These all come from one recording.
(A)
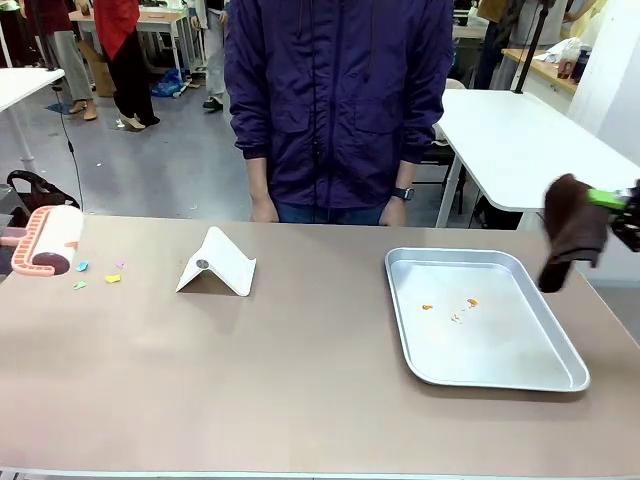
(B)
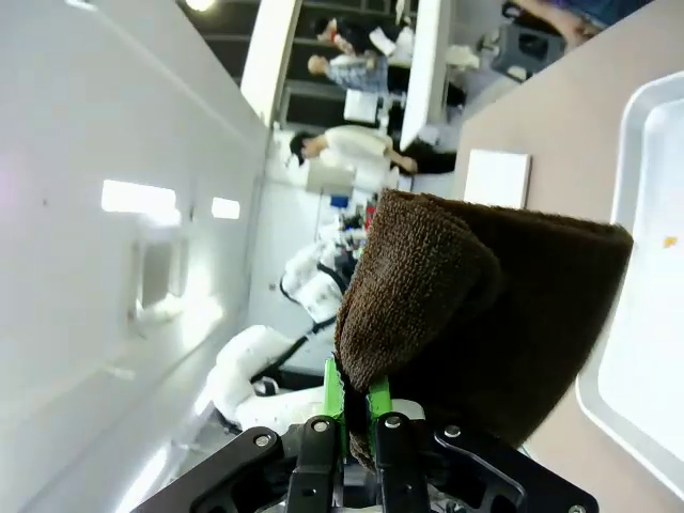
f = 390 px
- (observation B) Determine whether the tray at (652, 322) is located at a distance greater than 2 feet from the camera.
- Nope
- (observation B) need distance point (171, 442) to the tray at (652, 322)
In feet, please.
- 13.0 feet
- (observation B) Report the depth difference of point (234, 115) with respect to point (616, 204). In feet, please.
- 12.9 feet
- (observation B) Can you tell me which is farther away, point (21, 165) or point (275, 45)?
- Point (275, 45)
